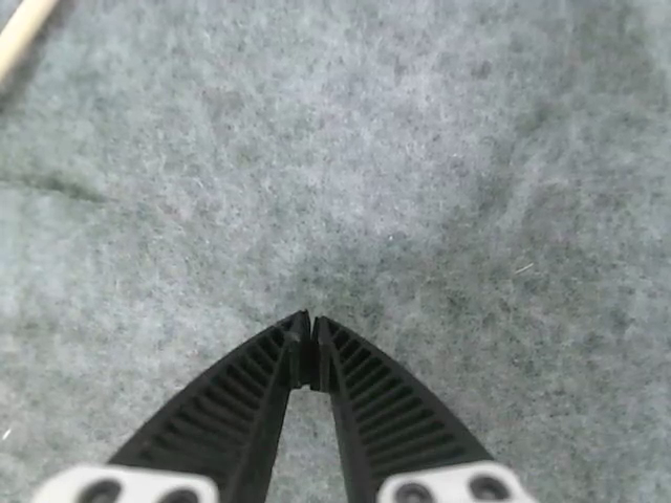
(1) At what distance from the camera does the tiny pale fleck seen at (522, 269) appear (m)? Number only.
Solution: 0.128
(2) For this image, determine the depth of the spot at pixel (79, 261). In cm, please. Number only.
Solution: 12.8
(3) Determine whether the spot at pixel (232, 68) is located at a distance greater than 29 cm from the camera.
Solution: no
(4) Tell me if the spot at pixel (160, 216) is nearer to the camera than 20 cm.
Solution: yes
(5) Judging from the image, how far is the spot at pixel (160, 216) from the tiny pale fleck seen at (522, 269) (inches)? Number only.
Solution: 3.9
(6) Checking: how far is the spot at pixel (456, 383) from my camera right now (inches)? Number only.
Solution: 5.1
